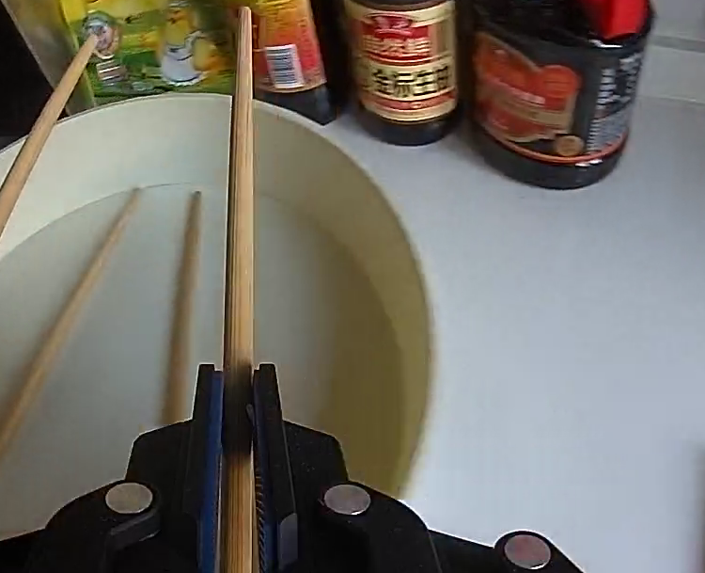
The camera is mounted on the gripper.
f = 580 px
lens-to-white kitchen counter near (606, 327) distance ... 27cm.
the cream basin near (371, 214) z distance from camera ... 24cm.
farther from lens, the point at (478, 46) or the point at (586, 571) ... The point at (478, 46).
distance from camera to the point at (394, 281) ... 24cm.
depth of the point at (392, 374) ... 24cm.
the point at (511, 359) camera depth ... 26cm.
